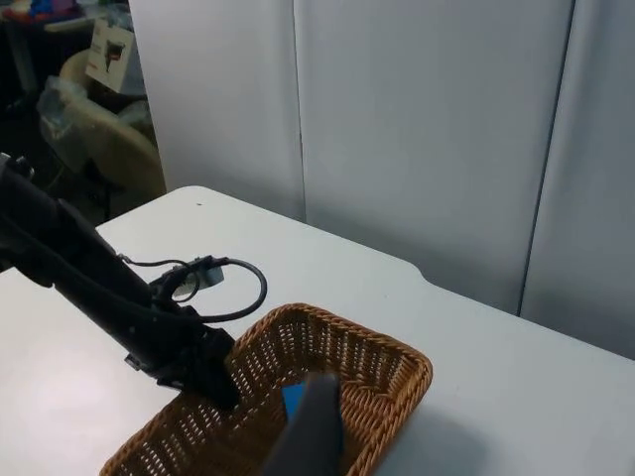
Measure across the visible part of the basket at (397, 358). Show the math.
Physical size: about 15.7 cm
Opposite edges: (265, 314), (265, 454)
Size in pixels = 454 - 314 = 140 px
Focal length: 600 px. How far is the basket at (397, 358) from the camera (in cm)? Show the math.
Depth = focal length * physical size / size in pixels = 600 * 15.7 / 140 = 67.3 cm
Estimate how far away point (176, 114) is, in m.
1.210
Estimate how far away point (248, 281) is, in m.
0.885
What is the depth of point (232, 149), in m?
1.145
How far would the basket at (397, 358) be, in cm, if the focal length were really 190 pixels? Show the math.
Depth = focal length * physical size / size in pixels = 190 * 15.7 / 140 = 21.3 cm
